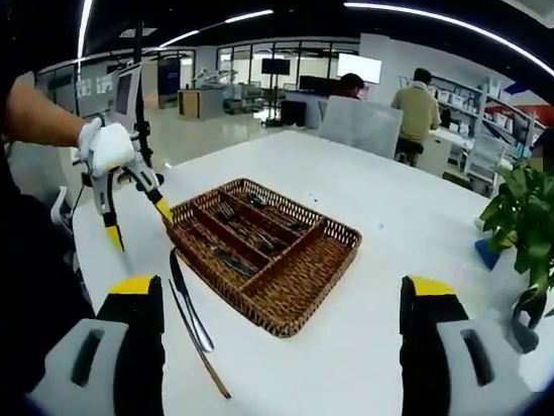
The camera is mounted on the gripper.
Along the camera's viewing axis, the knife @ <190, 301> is 12.4 inches out.
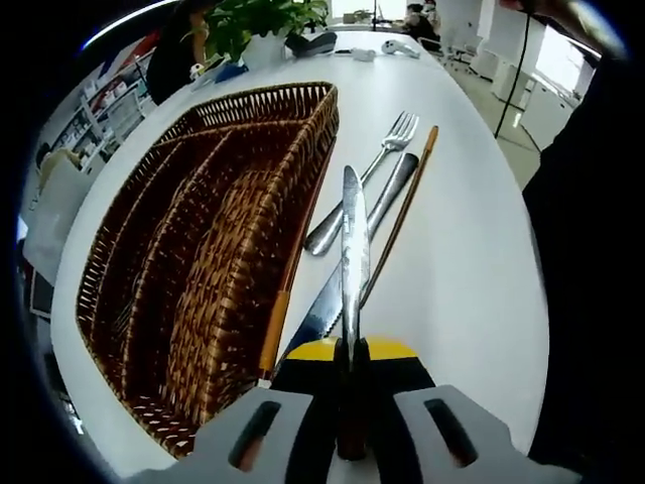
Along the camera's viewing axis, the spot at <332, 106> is 7.2 inches out.
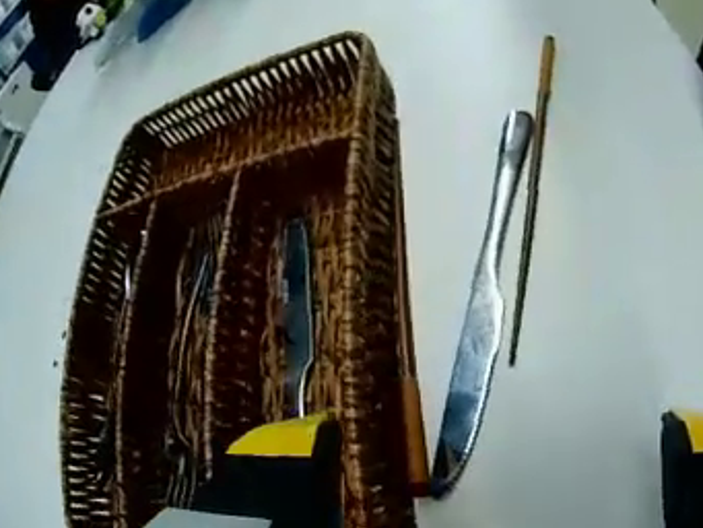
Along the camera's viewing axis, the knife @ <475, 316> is 8.3 inches out.
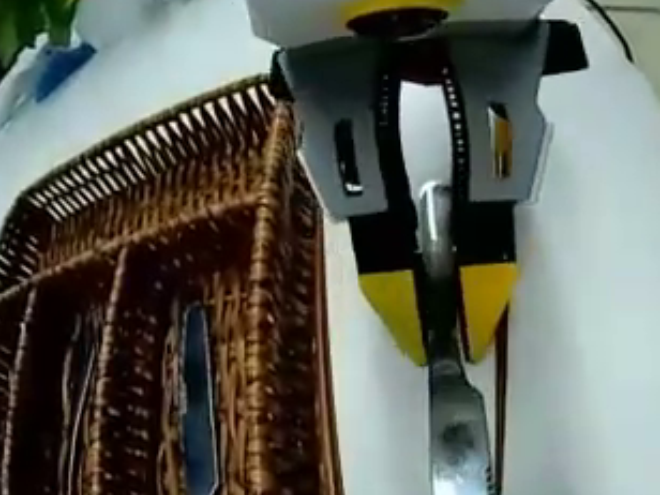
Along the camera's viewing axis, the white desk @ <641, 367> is 6.1 inches out.
